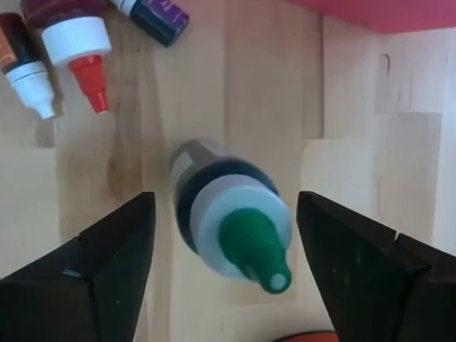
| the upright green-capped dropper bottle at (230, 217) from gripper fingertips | 18 millimeters |
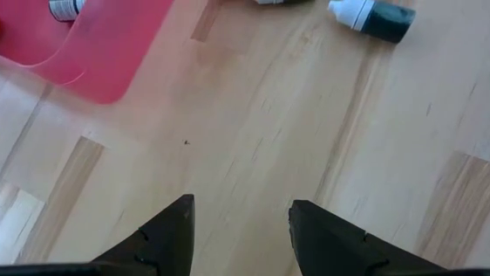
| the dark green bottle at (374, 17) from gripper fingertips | 138 millimeters |
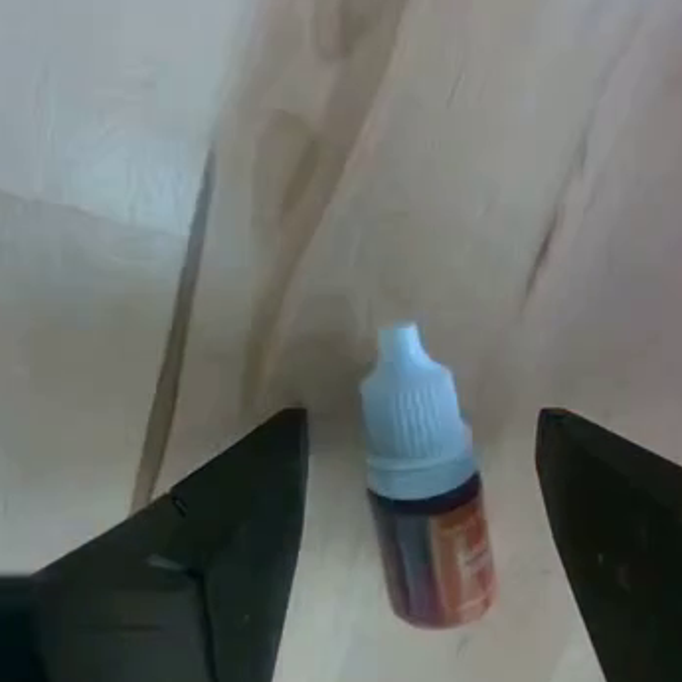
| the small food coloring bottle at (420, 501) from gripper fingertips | 16 millimeters |
